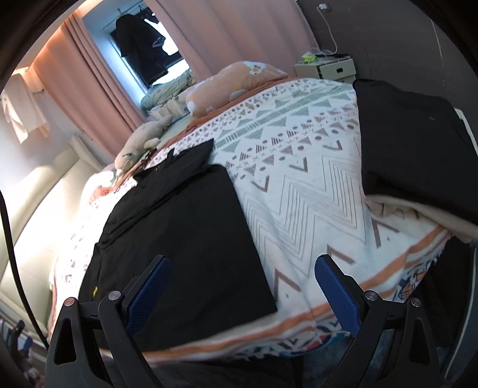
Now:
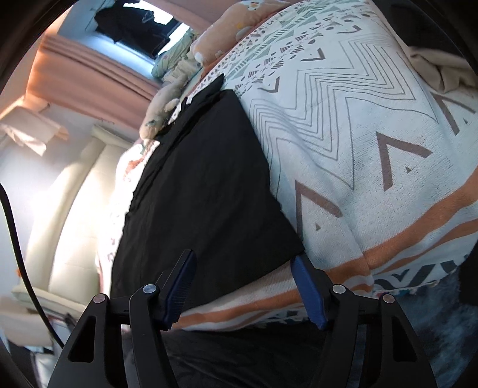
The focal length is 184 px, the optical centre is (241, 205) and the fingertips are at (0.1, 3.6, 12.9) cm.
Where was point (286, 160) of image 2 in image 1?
[269, 254]
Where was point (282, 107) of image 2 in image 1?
[269, 210]
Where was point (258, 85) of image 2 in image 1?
[251, 177]
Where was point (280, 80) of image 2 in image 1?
[269, 180]
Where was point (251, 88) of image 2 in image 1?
[244, 177]
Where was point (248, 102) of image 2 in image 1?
[241, 193]
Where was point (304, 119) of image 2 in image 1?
[284, 225]
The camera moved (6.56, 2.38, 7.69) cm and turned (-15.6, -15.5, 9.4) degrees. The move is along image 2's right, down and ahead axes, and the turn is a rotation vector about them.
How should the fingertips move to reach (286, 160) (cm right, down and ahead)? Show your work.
Same point in image 1: (269, 254)
Lens distortion: small
Corrected for the turn = (269, 254) rotated by (15.6, 15.5, -9.4) degrees = (326, 195)
Disparity in x = 326 − 286 = 40 px
Pixels from centre = 326 − 241 = 85 px
Depth = (focal length × move right − pixels from centre × move ahead) / disparity = (184 × 6.56 − 85 × 7.69) / 40 = (1207.04 − 653.65) / 40 = 553.39 / 40 = 13.8 cm
Right of the camera = (x − centre x) × depth / focal length = (286 − 241) × 13.8 / 184 = 3.4 cm
Down from the camera = (y − centre y) × depth / focal length = (160 − 205) × 13.8 / 184 = -3.4 cm
Offset = (right, down, depth) − fingertips = (3.4, -3.4, 13.8) − (0.1, 3.6, 12.9) = (3.3, -7.0, 0.9) cm
Would closing now pinch that exact spot? no
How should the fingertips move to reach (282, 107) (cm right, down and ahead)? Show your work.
Same point in image 1: (269, 210)
Lens distortion: too large to triangulate
Depth ≈ 16.9 cm
Right of the camera ≈ 4.2 cm
Down from the camera ≈ -10.2 cm
Offset = (right, down, depth) − fingertips = (4.2, -10.2, 16.9) − (0.1, 3.6, 12.9) = (4.1, -13.8, 4.0) cm
Would closing now pinch that exact spot? no
